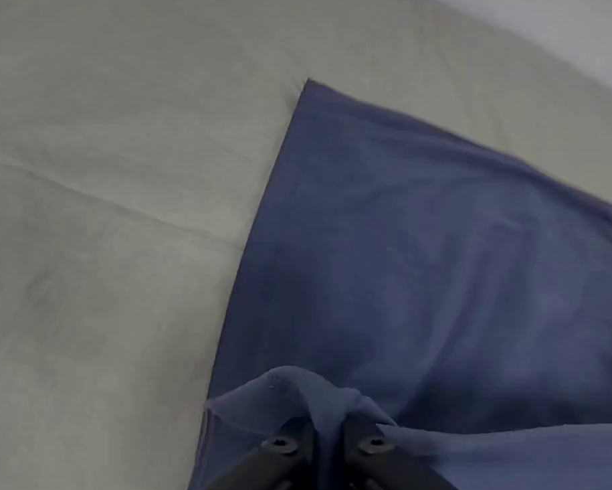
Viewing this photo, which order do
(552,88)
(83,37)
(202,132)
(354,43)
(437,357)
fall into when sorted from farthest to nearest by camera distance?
(552,88) → (354,43) → (83,37) → (202,132) → (437,357)

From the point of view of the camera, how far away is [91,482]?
0.139m

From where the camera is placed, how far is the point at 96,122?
27.4 centimetres

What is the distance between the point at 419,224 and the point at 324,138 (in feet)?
0.342

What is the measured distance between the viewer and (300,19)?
46.0 centimetres

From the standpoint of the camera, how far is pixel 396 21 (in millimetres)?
544

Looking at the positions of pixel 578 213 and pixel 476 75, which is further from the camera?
pixel 476 75

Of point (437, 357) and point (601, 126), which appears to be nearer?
point (437, 357)

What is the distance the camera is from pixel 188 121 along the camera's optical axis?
0.949ft

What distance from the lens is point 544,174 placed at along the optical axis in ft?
1.114

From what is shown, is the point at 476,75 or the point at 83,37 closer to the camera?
the point at 83,37

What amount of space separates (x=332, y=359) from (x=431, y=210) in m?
0.141

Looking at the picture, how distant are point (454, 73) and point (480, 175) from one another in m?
0.222

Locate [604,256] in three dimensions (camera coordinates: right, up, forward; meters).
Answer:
(0.266, -0.009, 0.271)

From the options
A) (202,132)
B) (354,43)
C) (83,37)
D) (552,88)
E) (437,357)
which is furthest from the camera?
(552,88)

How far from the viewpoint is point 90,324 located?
0.606ft

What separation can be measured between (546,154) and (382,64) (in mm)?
220

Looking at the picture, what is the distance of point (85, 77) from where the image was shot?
0.309 metres

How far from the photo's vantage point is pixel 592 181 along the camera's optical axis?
373 millimetres

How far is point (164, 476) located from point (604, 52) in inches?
46.43

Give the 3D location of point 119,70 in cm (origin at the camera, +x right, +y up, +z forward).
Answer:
(-18.4, 17.1, 32.2)

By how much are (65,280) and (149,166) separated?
3.98 inches

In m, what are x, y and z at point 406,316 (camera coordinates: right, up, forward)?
(0.060, -0.043, 0.220)
